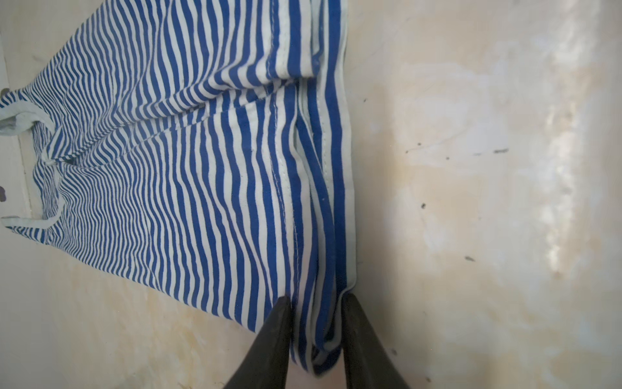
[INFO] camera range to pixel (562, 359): 6.5 centimetres.
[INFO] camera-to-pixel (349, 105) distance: 8.7 centimetres.
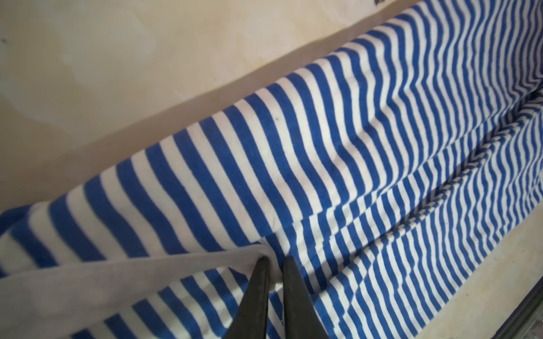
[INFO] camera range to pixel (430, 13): 9.7 centimetres.
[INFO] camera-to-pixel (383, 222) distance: 11.7 centimetres.
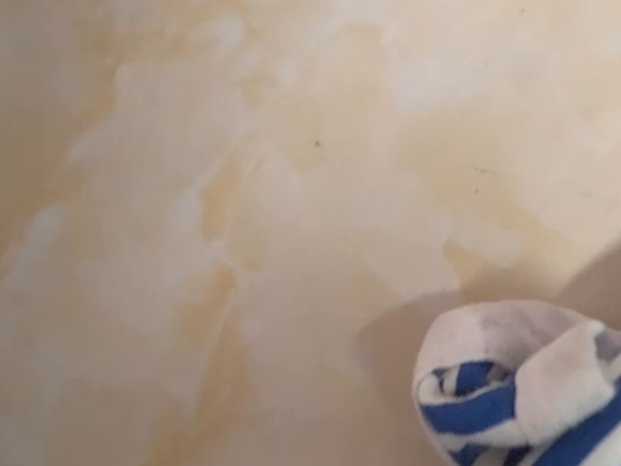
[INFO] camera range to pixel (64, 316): 13.6 centimetres.
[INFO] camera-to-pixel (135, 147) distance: 12.7 centimetres.
